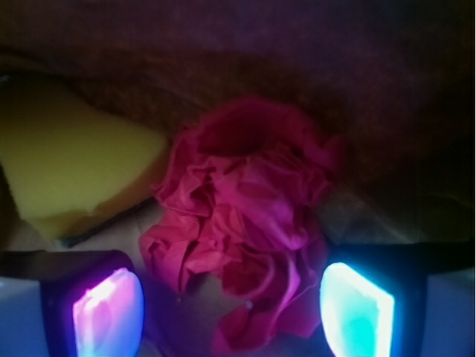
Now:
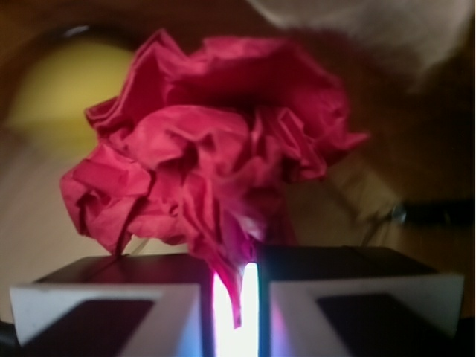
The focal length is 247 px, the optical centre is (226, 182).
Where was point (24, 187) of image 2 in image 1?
out of view
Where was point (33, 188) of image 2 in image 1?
out of view
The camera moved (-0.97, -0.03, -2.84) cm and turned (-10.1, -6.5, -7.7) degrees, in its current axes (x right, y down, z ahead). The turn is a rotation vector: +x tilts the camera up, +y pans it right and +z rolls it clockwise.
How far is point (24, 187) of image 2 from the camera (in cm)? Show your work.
Same point in image 1: out of view, so can't triangulate
Estimated depth: about 12.1 cm
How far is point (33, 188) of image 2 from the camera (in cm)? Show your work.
Same point in image 1: out of view, so can't triangulate
Estimated depth: about 12.2 cm
